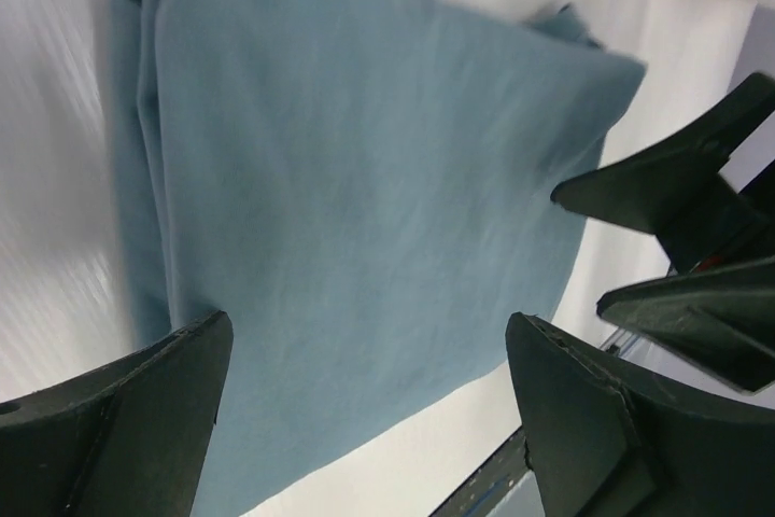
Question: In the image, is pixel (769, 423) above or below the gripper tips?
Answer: below

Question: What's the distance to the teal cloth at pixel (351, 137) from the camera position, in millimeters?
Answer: 191

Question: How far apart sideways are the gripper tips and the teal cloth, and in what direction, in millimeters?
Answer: 10 to the left

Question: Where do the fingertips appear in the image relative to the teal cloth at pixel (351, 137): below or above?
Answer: below

